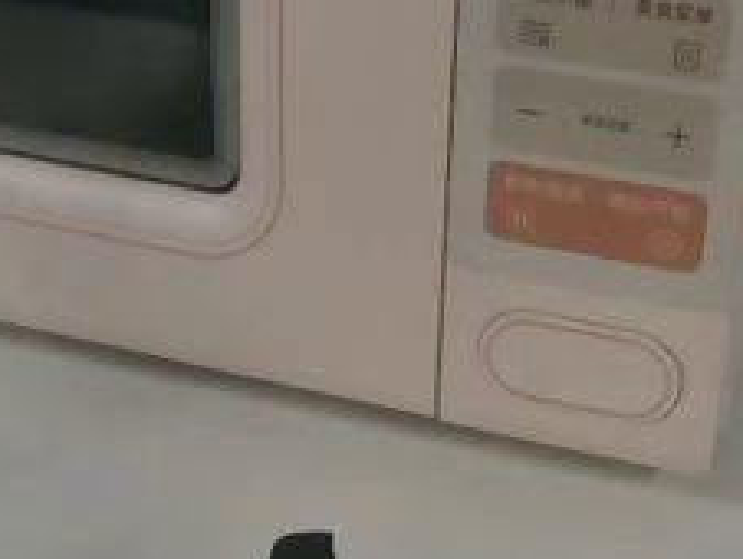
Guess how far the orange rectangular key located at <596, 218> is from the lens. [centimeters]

It's roughly 34.0 centimeters from the lens.

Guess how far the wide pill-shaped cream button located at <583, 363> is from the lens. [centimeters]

It's roughly 35.7 centimeters from the lens.

